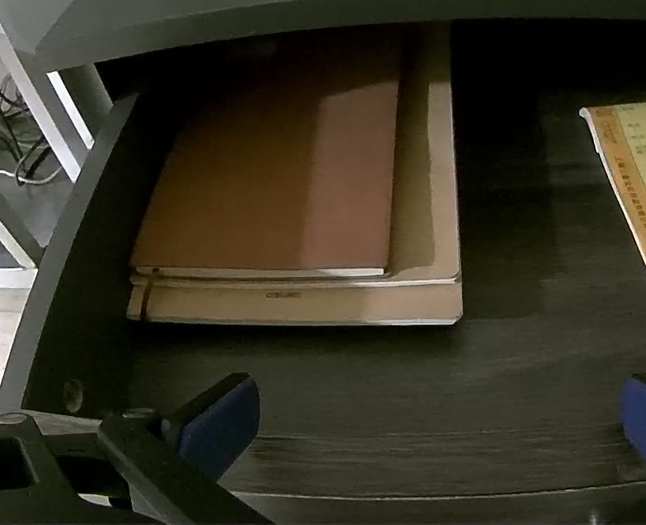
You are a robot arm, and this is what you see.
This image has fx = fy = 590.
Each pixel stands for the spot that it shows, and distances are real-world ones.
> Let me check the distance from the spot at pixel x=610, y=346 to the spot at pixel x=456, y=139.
6.8 inches.
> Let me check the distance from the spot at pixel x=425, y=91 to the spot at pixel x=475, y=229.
4.1 inches.
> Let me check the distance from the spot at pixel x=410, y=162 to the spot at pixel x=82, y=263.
7.6 inches.
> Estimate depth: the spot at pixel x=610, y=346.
10.8 inches.
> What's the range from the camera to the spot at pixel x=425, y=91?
14.7 inches.
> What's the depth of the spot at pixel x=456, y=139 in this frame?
14.8 inches.
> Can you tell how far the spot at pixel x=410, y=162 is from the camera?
13.4 inches.
